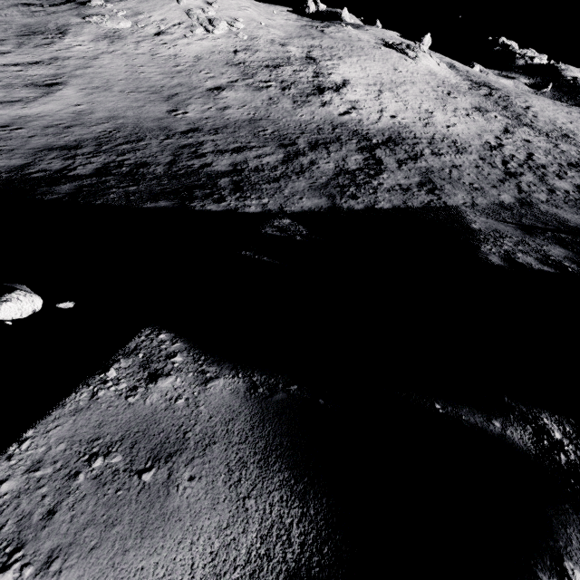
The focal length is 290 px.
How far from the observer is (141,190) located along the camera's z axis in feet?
25.6

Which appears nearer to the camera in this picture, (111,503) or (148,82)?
(111,503)

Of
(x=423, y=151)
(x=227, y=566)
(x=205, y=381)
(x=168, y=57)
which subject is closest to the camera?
(x=227, y=566)

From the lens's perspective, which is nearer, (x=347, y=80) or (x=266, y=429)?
(x=266, y=429)

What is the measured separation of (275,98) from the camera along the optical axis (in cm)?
1738

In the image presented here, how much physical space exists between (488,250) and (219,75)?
66.1 ft

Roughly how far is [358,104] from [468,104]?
14180mm

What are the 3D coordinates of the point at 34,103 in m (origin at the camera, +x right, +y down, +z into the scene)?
(-11.25, -8.21, 12.79)

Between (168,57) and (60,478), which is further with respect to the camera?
(168,57)

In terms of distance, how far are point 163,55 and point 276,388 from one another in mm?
25656

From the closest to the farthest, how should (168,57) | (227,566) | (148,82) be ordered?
1. (227,566)
2. (148,82)
3. (168,57)

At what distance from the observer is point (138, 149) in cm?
1051

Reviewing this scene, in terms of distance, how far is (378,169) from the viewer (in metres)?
11.7

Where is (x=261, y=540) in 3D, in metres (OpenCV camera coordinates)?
(-0.10, 0.86, 1.00)

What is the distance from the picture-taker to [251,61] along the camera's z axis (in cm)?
2161

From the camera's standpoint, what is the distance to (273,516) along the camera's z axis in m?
1.07

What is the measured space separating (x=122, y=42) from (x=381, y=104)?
59.9ft

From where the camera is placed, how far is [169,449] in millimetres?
1221

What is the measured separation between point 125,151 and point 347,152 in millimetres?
8799

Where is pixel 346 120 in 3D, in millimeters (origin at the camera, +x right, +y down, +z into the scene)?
(3256, -9769, 16672)

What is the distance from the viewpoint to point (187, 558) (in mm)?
912

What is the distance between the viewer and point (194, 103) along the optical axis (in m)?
15.1

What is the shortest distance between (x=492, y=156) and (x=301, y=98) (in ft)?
37.6
